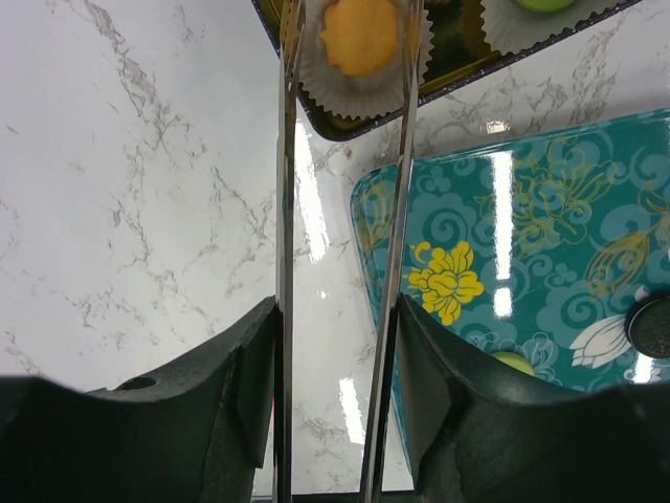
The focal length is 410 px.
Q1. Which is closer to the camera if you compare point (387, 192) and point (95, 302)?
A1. point (387, 192)

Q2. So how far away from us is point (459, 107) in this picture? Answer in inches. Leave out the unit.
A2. 9.4

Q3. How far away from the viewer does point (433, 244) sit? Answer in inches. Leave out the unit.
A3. 10.5

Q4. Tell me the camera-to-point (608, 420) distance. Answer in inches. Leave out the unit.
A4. 1.4

